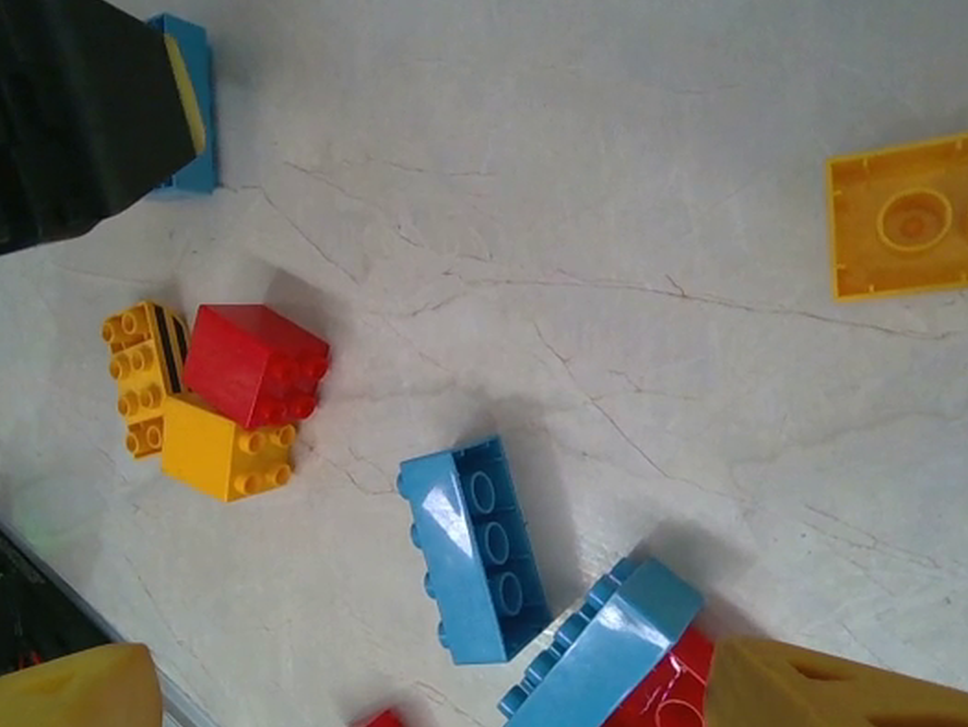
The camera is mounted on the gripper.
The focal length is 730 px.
Q: If the image is turned a quarter turn clockwise, does the small yellow lego at [229, 462] end up higher or lower than the blue brick at [484, 582]?
A. lower
B. higher
A: B
Q: Suppose a light puff of air blows the small yellow lego at [229, 462] slightly toward the camera's left. Do the small yellow lego at [229, 462] and the blue brick at [484, 582] end up further apart or closer together?
A. closer together
B. further apart
A: B
